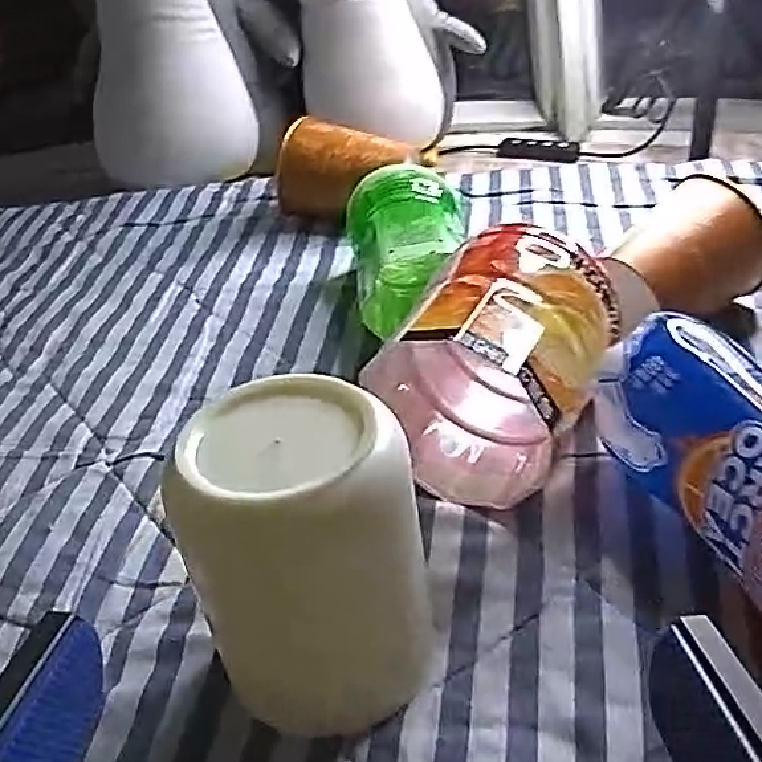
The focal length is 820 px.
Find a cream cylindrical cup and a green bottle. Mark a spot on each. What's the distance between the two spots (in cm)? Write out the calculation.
Cream cylindrical cup: pixel (290, 509), depth ≈ 21.0 cm
Green bottle: pixel (402, 215), depth ≈ 43.5 cm
Difference across the image ≈ 13.4 cm
Depth difference = 43.5 - 21.0 = 22.5 cm
Total distance = √(difference across the image² + depth difference²) = √(13.4² + 22.5²) = 26.2 cm
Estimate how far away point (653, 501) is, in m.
0.319
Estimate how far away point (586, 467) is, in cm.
34.2
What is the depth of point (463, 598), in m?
0.296
